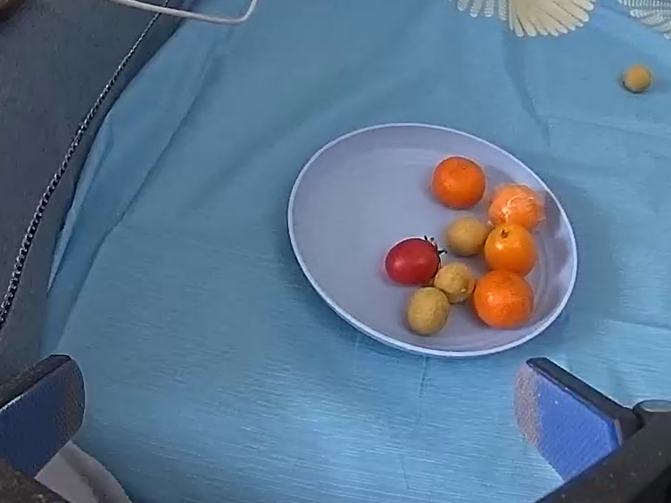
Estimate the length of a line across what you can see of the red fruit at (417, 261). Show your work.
Real size ≈ 3.4 cm
Edge pixels: (385, 261), (439, 261)
Apparent size = 439 - 385 = 54 px
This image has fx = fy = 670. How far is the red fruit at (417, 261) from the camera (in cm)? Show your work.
Distance from the camera = focal length · real size / apparent size = 670 · 3.4 / 54 = 42.2 cm
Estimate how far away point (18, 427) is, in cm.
10.4
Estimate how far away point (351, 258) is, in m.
0.433
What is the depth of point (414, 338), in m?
0.397
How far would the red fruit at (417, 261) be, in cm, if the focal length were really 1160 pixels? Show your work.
Distance from the camera = focal length · real size / apparent size = 1160 · 3.4 / 54 = 73.0 cm
